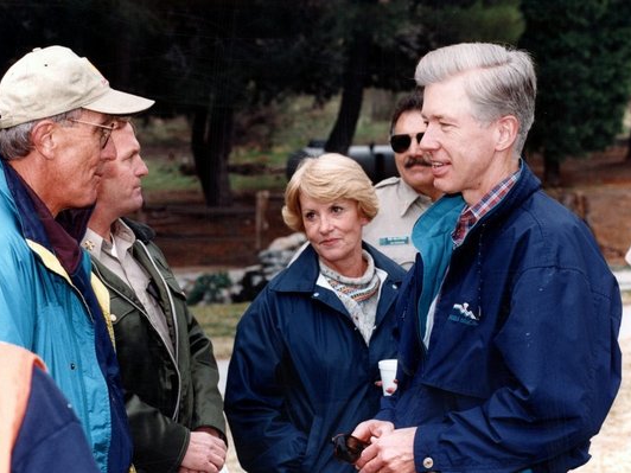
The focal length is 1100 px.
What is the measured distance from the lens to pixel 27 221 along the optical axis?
251cm

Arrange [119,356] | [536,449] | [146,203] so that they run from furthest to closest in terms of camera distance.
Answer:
[146,203]
[119,356]
[536,449]

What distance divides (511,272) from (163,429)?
1.29 meters

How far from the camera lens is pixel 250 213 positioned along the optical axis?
9.09m

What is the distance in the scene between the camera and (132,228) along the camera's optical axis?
12.1 ft

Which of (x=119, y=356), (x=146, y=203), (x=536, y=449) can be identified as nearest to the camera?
(x=536, y=449)

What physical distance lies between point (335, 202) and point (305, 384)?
635 millimetres

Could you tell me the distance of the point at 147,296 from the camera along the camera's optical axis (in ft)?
11.5

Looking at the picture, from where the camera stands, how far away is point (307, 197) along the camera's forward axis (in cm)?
374

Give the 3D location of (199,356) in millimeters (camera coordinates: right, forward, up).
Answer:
(-396, 3773, -410)

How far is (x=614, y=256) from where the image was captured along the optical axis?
1047cm

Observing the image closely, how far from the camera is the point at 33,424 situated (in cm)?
149

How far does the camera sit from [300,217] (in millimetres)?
3857

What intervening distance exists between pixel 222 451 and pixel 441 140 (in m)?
1.38

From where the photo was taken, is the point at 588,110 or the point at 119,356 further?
the point at 588,110

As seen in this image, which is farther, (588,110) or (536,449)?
(588,110)

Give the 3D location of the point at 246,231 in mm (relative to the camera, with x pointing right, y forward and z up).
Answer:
(-573, 9109, 39)

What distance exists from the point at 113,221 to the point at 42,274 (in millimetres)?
1042

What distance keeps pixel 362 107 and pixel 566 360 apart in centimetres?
673

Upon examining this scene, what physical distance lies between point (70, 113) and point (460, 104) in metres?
0.95

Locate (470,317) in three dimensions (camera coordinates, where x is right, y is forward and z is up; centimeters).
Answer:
(36, 255, -19)

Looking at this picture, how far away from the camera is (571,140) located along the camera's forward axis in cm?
1010

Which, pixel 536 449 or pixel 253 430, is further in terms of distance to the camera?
pixel 253 430
